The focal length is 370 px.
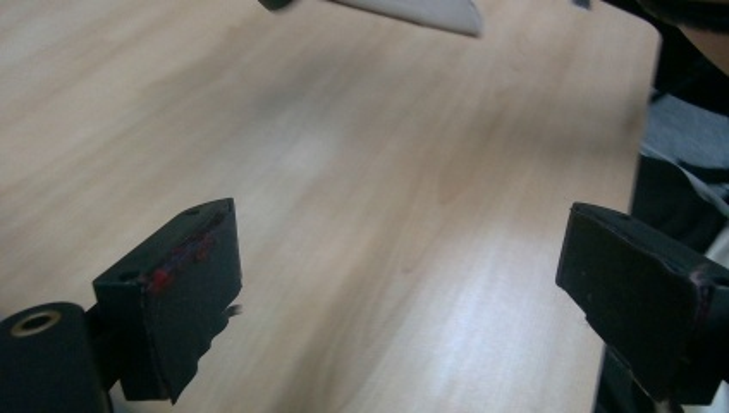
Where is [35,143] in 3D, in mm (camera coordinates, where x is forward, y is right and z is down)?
(233, -207, -40)

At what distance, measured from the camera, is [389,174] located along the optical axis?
0.855ft

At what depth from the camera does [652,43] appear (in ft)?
1.30

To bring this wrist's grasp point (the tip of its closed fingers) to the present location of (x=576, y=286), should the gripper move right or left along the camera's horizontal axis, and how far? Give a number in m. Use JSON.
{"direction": "right", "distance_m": 0.040}

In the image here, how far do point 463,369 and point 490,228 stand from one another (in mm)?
94

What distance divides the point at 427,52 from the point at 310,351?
0.27 metres

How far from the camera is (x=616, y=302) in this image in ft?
0.25

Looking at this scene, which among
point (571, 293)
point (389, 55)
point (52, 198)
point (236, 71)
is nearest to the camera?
point (571, 293)

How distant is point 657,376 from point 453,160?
219mm

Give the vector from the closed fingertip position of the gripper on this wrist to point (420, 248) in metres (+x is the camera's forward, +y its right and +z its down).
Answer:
(0.122, 0.025, 0.019)

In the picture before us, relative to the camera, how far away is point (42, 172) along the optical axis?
224 millimetres

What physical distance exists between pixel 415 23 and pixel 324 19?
3.40 inches

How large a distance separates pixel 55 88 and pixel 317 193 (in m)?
0.20

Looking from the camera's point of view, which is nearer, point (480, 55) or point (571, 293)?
point (571, 293)

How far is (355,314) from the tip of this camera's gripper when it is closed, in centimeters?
11.0

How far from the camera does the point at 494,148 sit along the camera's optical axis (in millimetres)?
288

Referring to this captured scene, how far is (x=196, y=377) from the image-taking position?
7.16 inches

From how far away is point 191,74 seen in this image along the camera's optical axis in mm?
280

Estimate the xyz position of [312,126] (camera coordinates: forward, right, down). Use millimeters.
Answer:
(272, -38, -59)

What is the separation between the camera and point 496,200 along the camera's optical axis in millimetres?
263

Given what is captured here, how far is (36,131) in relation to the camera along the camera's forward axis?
0.780 ft

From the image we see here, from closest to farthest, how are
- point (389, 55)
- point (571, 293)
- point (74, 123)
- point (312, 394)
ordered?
point (571, 293) → point (312, 394) → point (74, 123) → point (389, 55)

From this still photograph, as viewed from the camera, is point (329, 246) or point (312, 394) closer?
point (312, 394)

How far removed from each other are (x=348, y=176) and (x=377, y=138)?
0.04 metres

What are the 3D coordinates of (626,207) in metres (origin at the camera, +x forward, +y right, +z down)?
(0.277, 0.196, 0.000)

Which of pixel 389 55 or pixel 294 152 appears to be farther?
pixel 389 55

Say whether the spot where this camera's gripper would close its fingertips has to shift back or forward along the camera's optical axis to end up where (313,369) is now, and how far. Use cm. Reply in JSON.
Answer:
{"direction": "forward", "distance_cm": 7.8}
